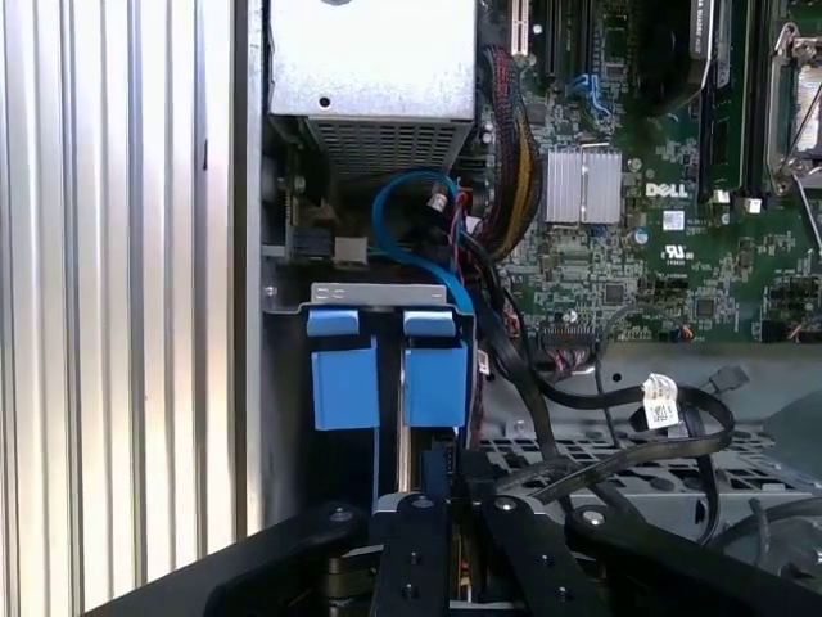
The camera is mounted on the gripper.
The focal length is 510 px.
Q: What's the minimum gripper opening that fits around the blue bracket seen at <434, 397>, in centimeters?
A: The blue bracket seen at <434, 397>: about 2.1 cm.
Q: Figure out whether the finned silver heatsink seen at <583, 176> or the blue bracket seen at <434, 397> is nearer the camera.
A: The blue bracket is closer.
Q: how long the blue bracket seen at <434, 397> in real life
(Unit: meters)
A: 0.038 m or so.
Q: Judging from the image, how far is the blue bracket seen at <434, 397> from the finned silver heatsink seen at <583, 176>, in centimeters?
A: ~19.1 cm
